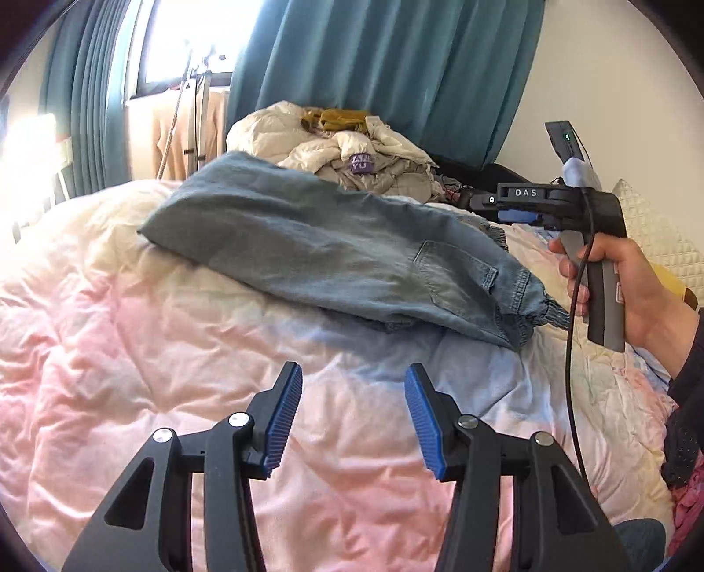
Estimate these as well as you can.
the pink quilt at pixel column 132, row 352 camera depth: 201 mm
the surface at column 381, row 213/the surface at column 243, row 267 closer to camera: The surface at column 243, row 267
distant one of the surface at column 444, row 286, the surface at column 531, row 191: The surface at column 444, row 286
